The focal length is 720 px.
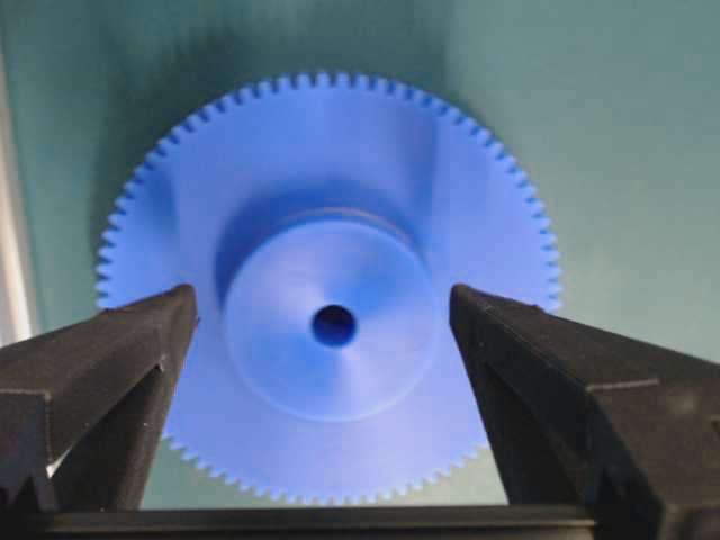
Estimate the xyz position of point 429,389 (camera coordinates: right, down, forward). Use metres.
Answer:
(0.025, 0.037, 0.214)

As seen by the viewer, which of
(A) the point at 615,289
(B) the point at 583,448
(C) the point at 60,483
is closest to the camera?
(B) the point at 583,448

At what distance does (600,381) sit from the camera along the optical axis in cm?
10.0

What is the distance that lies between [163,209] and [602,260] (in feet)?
0.416

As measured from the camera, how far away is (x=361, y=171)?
193mm

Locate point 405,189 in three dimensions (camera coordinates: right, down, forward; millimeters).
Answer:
(16, -21, 194)

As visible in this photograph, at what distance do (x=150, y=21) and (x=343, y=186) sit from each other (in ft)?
0.215

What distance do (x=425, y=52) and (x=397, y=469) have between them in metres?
0.124

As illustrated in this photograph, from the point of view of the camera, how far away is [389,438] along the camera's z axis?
219 millimetres

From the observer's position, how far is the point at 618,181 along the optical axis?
0.204 m

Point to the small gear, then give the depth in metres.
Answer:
(327, 282), 0.188 metres

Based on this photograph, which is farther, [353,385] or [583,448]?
[353,385]

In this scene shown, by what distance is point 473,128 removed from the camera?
191 mm

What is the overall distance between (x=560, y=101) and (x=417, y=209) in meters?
0.049

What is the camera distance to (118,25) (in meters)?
0.184

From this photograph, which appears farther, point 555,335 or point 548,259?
point 548,259

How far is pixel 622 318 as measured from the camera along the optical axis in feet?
0.714

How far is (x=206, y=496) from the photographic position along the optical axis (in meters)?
0.228
